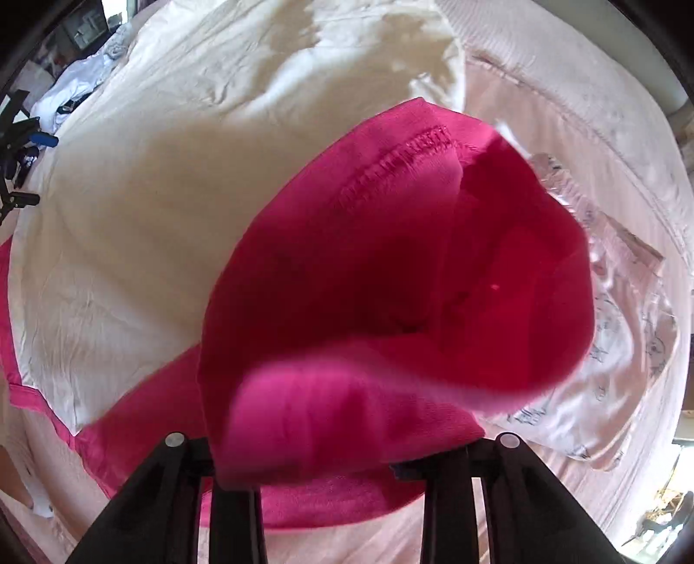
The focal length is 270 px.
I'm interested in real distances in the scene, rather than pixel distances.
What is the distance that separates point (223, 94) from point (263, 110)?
0.213 ft

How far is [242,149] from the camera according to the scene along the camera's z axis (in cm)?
17.5

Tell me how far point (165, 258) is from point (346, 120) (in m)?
0.17

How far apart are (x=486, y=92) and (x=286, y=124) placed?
0.677 feet

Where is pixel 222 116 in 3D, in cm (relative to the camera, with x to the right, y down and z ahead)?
(-11.2, -16.4, 18.4)

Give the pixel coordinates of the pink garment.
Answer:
(391,261)

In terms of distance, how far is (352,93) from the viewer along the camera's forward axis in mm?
192

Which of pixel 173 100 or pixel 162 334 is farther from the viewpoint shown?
pixel 173 100

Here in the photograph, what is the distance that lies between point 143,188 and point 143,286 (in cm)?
9.2

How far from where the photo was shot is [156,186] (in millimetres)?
168

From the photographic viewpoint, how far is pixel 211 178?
0.17 meters

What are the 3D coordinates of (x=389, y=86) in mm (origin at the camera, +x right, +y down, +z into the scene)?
(42, -203, 197)

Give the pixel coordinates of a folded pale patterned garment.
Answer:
(630,348)

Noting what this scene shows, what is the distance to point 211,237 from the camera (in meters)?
0.16

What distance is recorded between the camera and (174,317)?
14.9cm

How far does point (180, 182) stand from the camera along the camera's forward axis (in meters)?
0.17

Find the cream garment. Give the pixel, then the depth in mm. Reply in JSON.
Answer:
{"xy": [174, 174], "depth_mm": 170}

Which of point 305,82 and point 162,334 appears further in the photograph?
point 305,82

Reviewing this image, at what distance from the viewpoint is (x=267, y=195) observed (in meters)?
0.17

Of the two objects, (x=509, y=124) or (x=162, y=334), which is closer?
(x=162, y=334)
